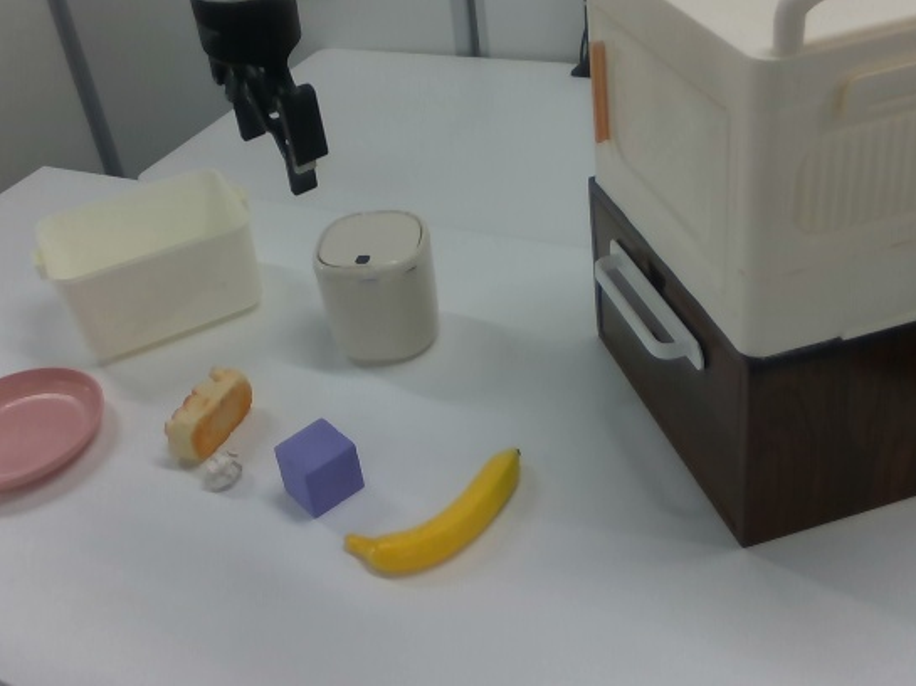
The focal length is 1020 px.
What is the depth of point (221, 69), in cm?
84.0
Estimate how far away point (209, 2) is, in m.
0.728
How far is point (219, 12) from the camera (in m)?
0.716
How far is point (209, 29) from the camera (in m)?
0.730
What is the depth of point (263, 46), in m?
0.736
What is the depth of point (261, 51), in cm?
73.8
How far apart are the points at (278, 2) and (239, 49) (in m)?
0.044
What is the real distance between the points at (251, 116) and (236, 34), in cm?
14.4
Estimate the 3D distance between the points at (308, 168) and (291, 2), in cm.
12.9
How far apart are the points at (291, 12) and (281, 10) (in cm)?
1.3
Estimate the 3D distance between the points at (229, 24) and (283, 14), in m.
0.039
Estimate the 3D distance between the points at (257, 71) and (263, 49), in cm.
2.3
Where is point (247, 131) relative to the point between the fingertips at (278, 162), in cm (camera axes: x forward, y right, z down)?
1.9, -2.9, -2.8
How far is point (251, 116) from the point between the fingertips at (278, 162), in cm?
4.9
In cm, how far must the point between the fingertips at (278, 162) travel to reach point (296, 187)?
5.0
